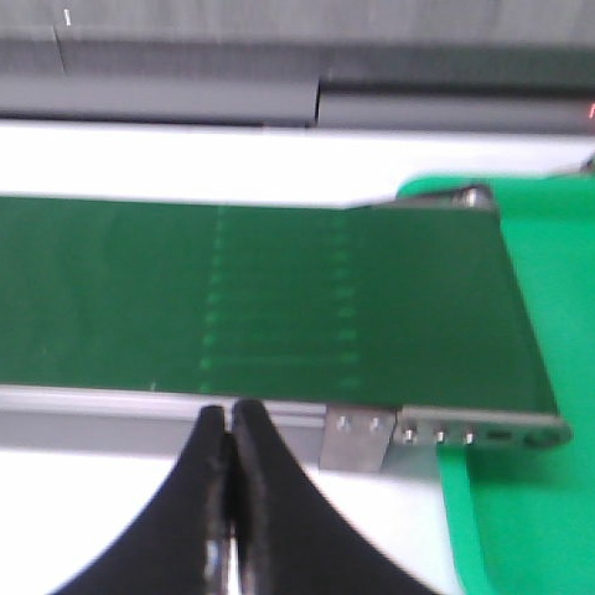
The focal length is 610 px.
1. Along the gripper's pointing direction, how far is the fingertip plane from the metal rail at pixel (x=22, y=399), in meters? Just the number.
0.174
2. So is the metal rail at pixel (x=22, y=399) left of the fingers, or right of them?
left
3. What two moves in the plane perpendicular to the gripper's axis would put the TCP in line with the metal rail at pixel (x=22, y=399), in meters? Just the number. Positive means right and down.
[-0.109, 0.095]
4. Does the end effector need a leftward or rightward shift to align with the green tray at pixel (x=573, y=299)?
right
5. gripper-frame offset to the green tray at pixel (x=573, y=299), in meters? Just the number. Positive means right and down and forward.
[0.233, 0.089, 0.298]
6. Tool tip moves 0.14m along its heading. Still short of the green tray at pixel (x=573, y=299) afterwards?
Yes
